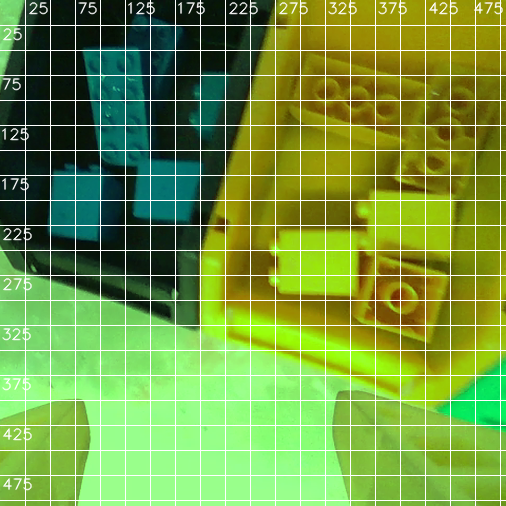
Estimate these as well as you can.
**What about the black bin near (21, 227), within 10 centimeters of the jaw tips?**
No

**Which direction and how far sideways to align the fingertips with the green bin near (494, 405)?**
Right: 12.6 centimeters

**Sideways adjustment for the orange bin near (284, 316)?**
Right: 3.8 centimeters

